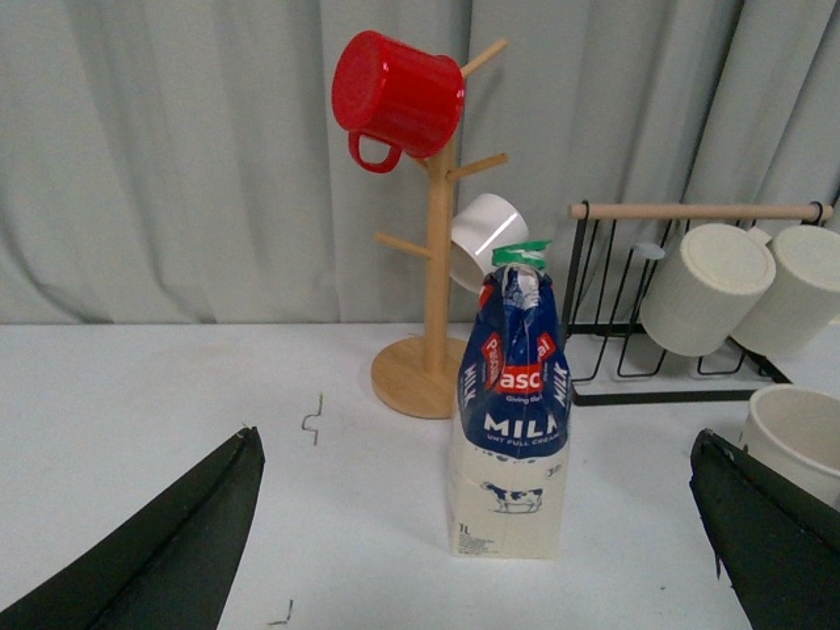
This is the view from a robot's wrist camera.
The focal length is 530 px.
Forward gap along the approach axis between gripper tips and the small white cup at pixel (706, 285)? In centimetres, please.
29.0

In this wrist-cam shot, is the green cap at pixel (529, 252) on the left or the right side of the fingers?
right

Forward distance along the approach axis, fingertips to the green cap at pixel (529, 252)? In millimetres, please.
192

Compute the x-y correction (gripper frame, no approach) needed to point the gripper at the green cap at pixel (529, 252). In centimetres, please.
right by 5.2, down by 4.1

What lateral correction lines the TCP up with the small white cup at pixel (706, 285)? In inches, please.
right by 8.5

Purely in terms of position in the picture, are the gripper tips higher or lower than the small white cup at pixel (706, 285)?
lower

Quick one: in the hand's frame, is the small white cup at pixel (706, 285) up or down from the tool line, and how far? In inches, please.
down by 4.3

